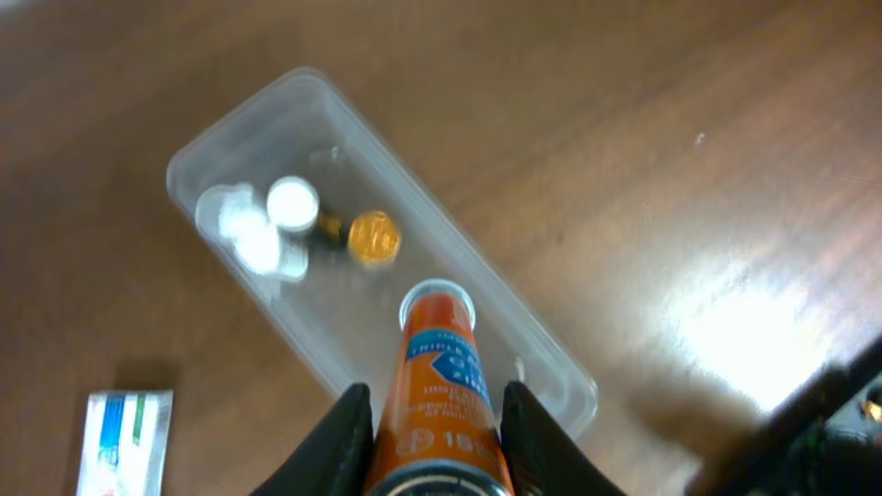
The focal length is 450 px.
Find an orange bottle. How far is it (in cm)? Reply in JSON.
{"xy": [436, 449], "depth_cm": 7.4}
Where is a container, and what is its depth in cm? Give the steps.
Location: (363, 183)
Endpoints: (303, 358), (455, 226)
Size in pixels = √((455 − 303)² + (358 − 226)²) = 201 px
Physical size ≈ 17.6 cm
Distance from the camera = focal length × physical size ÷ size in pixels = 450 × 17.6 ÷ 201 = 39.4 cm
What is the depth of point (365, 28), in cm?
43.4
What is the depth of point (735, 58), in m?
0.462
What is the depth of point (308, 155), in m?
0.408
